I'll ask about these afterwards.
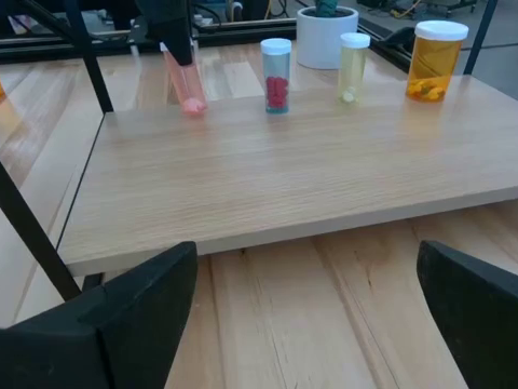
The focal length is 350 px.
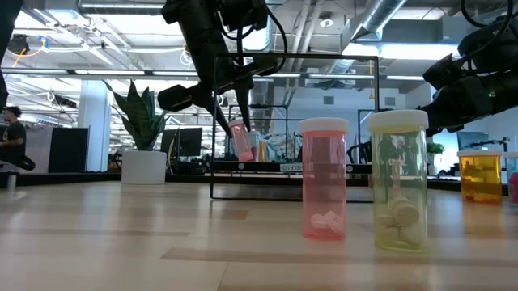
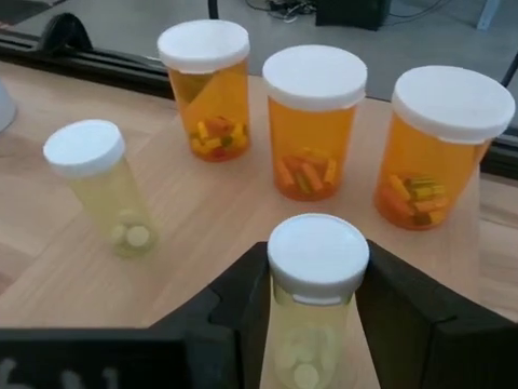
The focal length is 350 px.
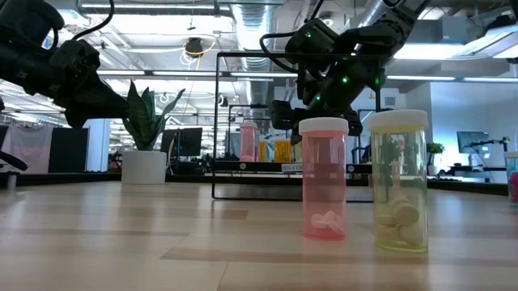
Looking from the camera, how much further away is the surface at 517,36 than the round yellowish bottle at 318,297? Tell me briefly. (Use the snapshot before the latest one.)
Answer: Looks like 225.8 cm.
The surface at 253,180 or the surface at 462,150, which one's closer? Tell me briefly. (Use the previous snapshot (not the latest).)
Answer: Going with the surface at 462,150.
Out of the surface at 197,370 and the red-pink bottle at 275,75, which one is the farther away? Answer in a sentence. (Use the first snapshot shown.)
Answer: The red-pink bottle at 275,75, it's more distant.
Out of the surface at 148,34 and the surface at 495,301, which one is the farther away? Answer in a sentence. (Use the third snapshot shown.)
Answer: The surface at 148,34 is deeper.
